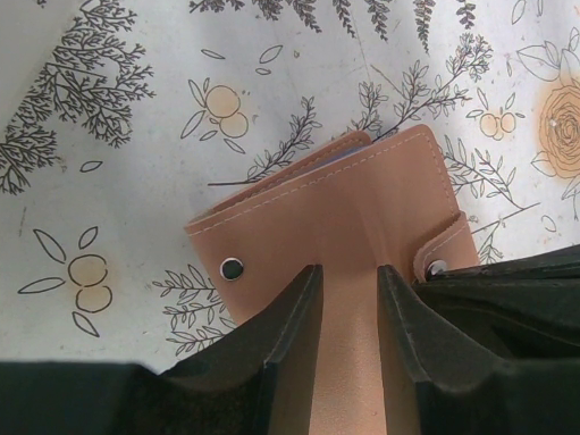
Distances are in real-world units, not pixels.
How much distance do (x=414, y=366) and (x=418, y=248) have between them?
9.1 centimetres

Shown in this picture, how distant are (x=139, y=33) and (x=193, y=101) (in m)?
0.023

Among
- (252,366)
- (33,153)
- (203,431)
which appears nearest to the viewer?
(203,431)

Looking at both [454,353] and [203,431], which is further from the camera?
[454,353]

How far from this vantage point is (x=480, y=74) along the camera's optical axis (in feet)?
0.600

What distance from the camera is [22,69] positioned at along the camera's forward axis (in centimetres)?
11.0

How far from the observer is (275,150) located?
15.7 centimetres

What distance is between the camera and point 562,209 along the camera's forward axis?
0.666ft

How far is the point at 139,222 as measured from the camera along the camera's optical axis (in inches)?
5.74

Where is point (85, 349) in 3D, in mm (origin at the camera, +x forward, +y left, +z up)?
(143, 56, -36)

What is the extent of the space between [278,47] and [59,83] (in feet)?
0.205

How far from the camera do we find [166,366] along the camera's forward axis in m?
0.151

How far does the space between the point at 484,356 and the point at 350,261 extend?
7.9 centimetres

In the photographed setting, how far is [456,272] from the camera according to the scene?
0.483ft

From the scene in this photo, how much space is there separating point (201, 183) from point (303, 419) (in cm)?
7.6

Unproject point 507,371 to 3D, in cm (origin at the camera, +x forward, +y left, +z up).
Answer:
(3.5, -1.6, -1.2)

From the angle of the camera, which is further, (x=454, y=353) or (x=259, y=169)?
(x=259, y=169)

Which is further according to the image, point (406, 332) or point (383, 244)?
point (383, 244)

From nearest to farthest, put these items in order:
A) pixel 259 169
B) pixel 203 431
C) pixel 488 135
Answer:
1. pixel 203 431
2. pixel 259 169
3. pixel 488 135

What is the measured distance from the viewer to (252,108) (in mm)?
154

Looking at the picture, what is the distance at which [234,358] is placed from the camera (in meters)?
0.080

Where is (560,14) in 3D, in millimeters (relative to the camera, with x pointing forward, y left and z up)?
(195, -117, 88)
